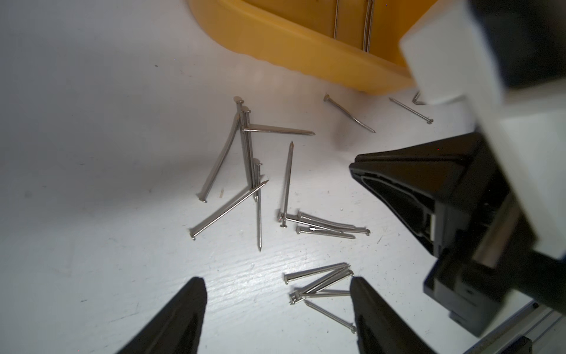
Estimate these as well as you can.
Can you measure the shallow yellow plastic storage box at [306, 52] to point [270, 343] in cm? Approx. 23.6 centimetres.
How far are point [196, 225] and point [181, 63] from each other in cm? Approx. 11.9 centimetres.
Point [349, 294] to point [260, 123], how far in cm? Approx. 19.3 centimetres.
